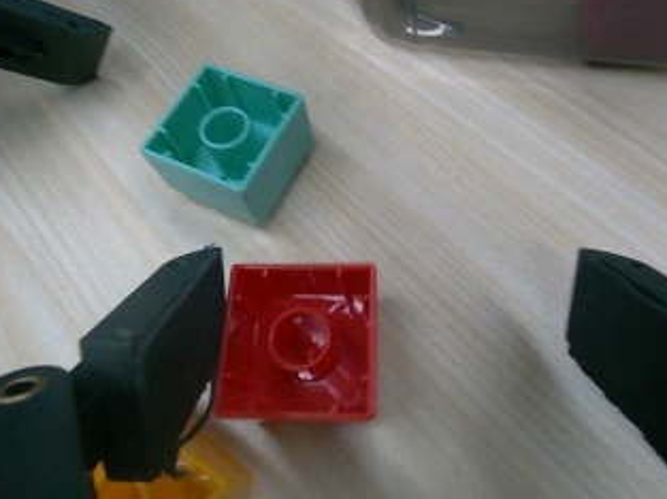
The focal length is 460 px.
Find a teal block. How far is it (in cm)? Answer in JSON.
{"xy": [226, 146], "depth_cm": 11.7}
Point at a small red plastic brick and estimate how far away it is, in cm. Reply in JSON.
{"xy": [297, 376], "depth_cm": 9.7}
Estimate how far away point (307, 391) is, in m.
0.098
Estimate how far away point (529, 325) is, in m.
0.114
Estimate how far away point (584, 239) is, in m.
0.123
